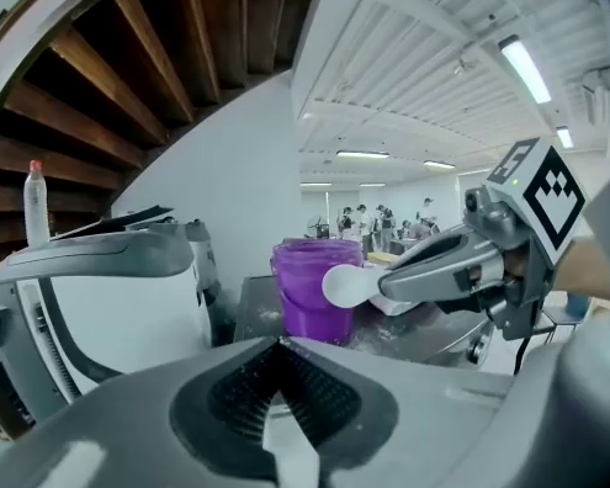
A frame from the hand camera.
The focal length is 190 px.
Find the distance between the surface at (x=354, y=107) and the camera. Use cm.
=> The surface at (x=354, y=107) appears at a camera distance of 225.6 centimeters.
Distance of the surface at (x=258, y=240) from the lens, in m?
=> The surface at (x=258, y=240) lies at roughly 1.563 meters from the camera.
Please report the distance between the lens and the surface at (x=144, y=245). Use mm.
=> The surface at (x=144, y=245) appears at a camera distance of 307 millimeters.
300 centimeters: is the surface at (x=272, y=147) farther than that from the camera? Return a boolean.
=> false
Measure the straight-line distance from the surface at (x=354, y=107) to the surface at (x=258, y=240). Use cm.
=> The surface at (x=354, y=107) and the surface at (x=258, y=240) are 226.2 centimeters apart.
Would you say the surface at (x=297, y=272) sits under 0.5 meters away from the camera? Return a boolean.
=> true
